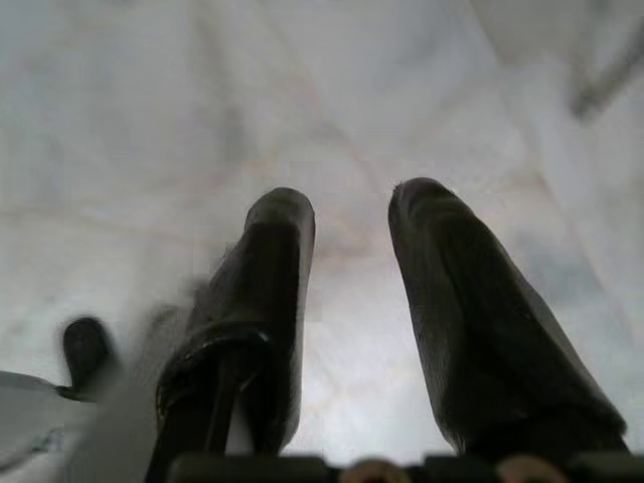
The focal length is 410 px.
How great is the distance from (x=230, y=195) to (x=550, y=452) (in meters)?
0.566

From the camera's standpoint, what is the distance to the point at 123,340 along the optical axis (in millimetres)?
591

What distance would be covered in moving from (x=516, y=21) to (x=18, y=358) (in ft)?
3.215

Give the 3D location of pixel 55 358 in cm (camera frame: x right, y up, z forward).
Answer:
(-38.6, -17.8, 58.2)

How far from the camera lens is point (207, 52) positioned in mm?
597

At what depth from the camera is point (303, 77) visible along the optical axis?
0.613 metres

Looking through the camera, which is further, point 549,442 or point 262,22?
point 262,22

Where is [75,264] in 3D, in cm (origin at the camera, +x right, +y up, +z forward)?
(-35.6, -4.1, 58.1)

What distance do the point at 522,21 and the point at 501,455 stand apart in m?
0.844

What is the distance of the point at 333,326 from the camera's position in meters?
0.622

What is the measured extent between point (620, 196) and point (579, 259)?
0.141m

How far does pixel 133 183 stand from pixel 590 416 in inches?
24.17

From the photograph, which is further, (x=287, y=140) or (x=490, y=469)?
(x=287, y=140)

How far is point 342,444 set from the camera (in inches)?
24.62

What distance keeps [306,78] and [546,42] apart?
46.4cm

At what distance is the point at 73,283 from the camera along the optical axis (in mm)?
582

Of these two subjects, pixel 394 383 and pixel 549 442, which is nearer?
pixel 549 442

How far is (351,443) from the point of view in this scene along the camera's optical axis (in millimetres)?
627

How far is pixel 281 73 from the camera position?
60.9 cm

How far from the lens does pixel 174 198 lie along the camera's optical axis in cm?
59.3

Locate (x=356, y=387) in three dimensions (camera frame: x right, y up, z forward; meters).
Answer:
(0.055, -0.237, 0.627)
